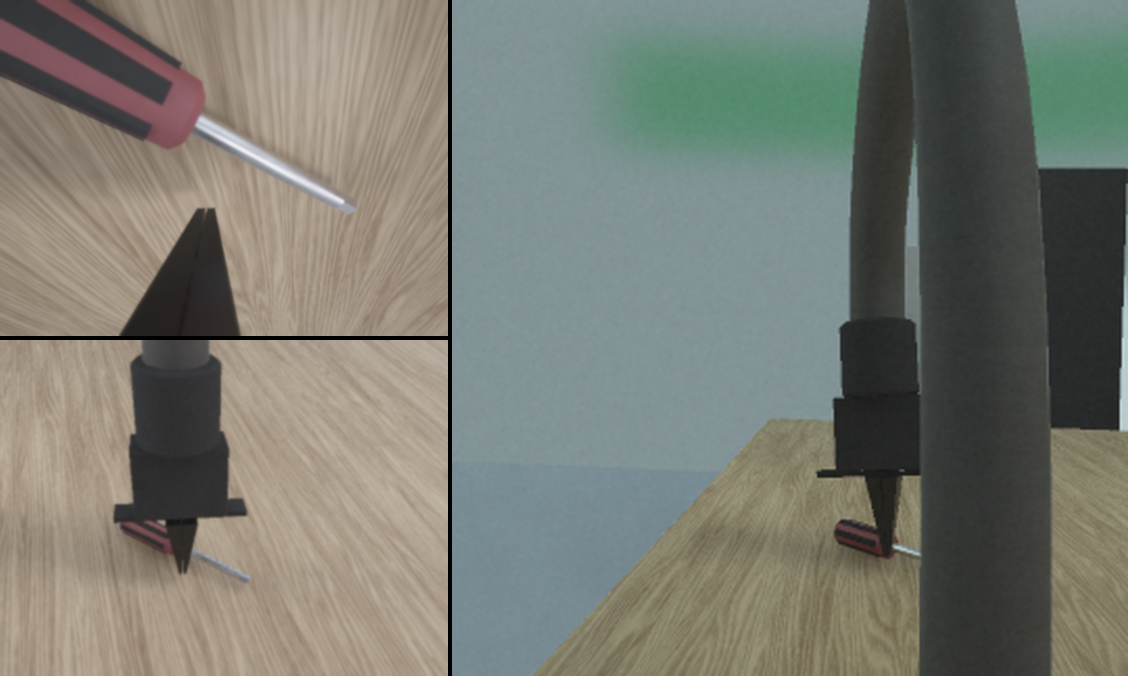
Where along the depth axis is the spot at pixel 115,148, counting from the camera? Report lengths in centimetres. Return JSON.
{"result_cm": 8.5}
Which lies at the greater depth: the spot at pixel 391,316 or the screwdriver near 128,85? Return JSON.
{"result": "spot at pixel 391,316"}
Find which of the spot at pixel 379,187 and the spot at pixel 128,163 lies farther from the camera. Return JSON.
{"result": "spot at pixel 379,187"}
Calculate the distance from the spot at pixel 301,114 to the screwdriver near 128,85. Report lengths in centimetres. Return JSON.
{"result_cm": 6.2}
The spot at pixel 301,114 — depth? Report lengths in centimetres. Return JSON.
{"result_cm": 8.3}
